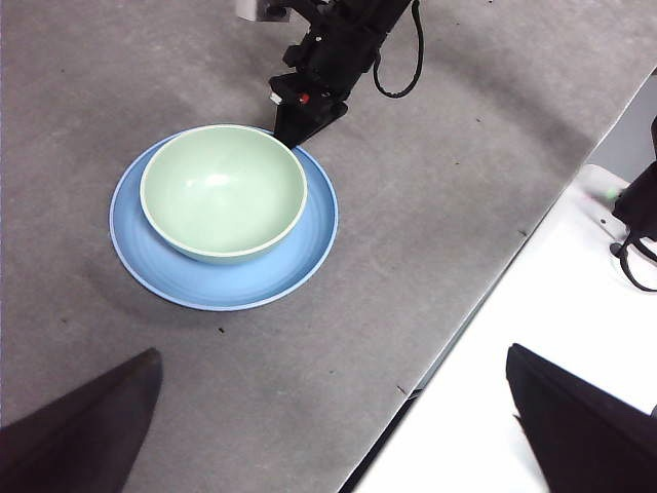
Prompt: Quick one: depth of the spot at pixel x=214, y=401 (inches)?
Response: It's 14.3 inches away.

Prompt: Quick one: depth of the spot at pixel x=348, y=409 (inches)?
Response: It's 14.8 inches away.

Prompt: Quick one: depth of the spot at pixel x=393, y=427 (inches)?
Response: It's 14.7 inches away.

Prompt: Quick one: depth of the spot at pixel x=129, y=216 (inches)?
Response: It's 16.4 inches away.

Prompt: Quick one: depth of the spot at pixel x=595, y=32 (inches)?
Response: It's 27.7 inches away.

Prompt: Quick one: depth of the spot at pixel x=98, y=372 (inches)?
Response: It's 14.2 inches away.

